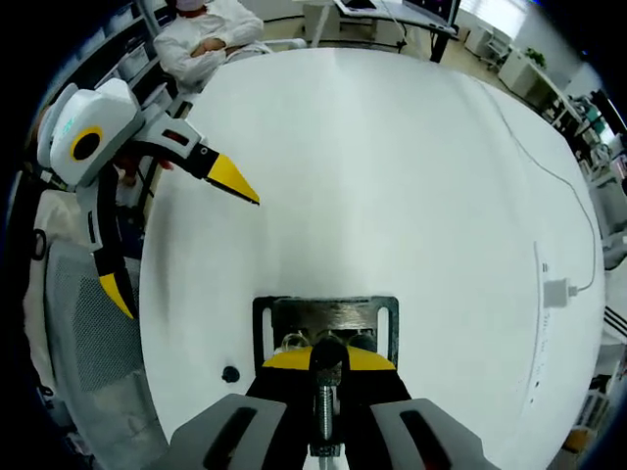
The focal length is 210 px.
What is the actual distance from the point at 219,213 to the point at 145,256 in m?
0.133

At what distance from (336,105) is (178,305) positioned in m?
0.335

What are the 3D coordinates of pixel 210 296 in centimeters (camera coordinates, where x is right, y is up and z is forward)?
(-12.0, -5.0, 19.2)

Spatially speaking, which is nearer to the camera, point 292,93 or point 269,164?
point 269,164

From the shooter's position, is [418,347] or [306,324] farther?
[418,347]

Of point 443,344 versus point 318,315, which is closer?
point 318,315

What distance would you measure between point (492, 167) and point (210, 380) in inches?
18.74

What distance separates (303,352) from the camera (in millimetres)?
98

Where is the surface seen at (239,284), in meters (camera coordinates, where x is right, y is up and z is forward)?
(-0.084, -0.036, 0.195)

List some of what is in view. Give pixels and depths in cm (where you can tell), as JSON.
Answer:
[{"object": "loose dark rubber stopper", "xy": [231, 374], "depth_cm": 16.7}, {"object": "clear glass vial", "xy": [290, 341]}, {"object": "vise", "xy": [261, 324], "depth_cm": 18.1}]

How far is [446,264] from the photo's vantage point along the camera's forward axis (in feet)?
0.642

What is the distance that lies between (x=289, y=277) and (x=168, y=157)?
6.04 inches

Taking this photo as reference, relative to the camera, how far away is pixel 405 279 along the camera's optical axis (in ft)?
0.635

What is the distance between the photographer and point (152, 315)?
18.7 cm

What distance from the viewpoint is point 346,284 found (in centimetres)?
19.4

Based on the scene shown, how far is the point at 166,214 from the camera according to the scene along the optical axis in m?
0.216

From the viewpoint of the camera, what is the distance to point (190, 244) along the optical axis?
0.206 metres

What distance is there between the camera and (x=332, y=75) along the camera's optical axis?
269mm
